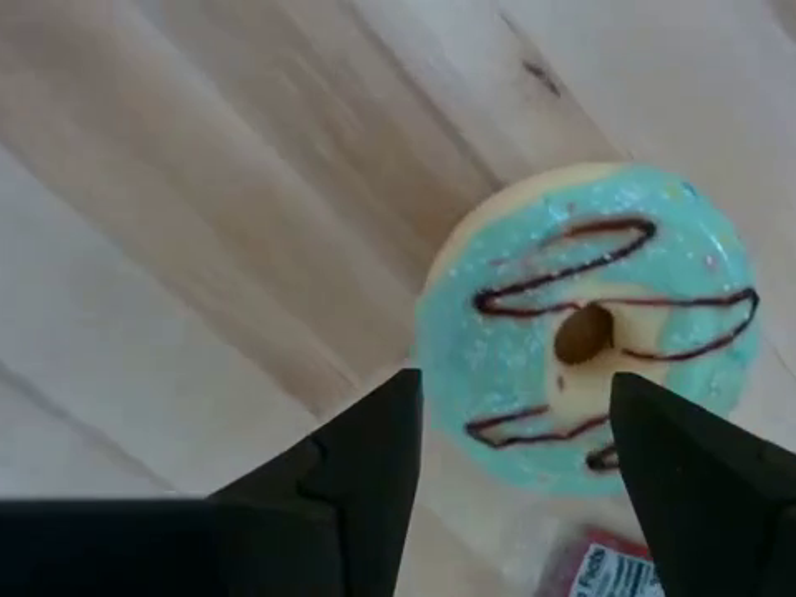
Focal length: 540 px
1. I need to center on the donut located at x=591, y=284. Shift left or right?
Right.
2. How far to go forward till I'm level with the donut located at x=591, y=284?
14 millimeters.
